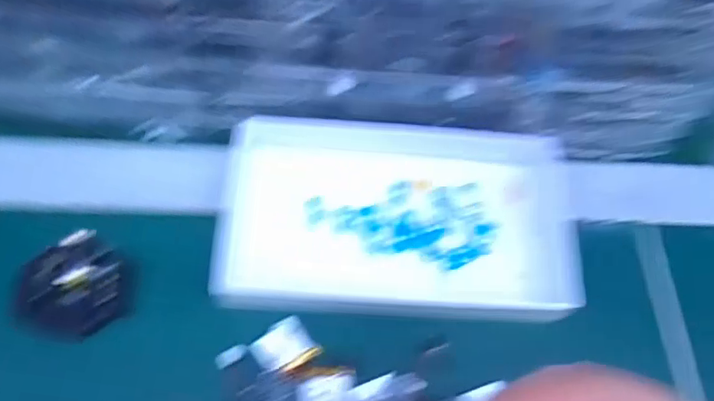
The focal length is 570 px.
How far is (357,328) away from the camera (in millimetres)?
287

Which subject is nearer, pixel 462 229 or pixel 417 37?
pixel 417 37

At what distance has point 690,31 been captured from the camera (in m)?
0.281

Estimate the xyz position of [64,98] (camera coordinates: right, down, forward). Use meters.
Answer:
(-0.169, -0.059, 0.329)

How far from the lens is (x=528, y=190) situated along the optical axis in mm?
328

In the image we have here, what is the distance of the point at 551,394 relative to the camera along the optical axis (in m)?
0.159

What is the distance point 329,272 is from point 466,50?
13.6 centimetres

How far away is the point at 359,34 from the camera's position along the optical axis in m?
0.292

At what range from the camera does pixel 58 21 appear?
0.945ft

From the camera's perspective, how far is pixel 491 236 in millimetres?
317

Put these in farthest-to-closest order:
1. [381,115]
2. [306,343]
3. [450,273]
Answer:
[381,115] → [450,273] → [306,343]

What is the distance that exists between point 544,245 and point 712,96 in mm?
128

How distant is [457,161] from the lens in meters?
0.335

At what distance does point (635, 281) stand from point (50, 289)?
12.37 inches

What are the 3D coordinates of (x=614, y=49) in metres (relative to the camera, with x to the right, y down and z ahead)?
(0.132, -0.077, 0.291)

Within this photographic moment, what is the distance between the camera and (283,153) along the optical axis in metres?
0.320

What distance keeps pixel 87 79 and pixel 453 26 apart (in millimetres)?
205

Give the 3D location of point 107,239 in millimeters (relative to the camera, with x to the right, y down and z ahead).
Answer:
(-132, 21, 301)

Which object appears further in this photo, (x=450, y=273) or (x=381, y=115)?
(x=381, y=115)

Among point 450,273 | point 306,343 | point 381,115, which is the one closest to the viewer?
point 306,343

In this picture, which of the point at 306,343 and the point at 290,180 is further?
the point at 290,180

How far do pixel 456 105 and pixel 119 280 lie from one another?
207 mm
